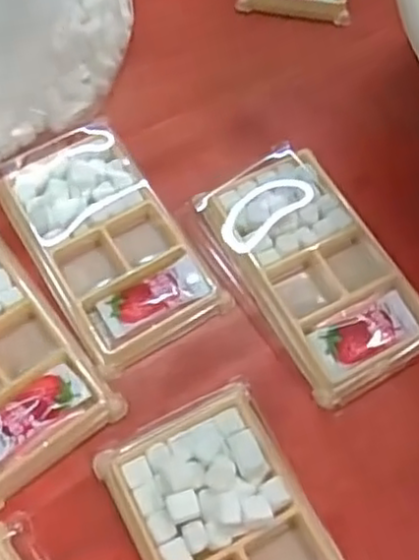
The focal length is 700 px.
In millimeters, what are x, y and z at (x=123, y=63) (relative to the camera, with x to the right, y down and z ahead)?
(-55, -139, 438)

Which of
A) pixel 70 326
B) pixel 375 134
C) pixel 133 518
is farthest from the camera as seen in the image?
pixel 375 134

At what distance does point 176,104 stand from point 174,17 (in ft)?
0.256

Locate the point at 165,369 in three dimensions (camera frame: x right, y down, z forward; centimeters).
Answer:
(-2.2, 4.5, 35.8)

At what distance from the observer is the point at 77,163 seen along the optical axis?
39.7 cm

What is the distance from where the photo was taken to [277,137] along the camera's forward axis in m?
0.426

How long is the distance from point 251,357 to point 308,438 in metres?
0.047

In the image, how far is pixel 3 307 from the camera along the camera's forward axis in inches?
14.24

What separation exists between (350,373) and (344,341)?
16mm

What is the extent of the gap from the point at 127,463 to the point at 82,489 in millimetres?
25

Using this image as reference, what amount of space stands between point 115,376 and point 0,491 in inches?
2.90

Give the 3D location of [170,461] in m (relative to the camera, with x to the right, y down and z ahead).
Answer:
(-0.018, 0.083, 0.329)

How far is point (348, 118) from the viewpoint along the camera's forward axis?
0.432 metres

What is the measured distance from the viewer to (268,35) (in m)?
0.467

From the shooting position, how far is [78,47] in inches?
16.54

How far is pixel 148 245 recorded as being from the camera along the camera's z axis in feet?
1.265

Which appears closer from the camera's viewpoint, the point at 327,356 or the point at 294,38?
the point at 327,356

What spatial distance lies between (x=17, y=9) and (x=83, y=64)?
0.089 m

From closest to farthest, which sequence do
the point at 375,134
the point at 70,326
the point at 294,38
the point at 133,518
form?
the point at 133,518 < the point at 70,326 < the point at 375,134 < the point at 294,38

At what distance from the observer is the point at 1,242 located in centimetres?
37.9

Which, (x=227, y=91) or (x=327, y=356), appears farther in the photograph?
(x=227, y=91)

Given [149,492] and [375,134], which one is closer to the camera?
[149,492]

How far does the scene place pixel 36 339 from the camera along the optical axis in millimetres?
365
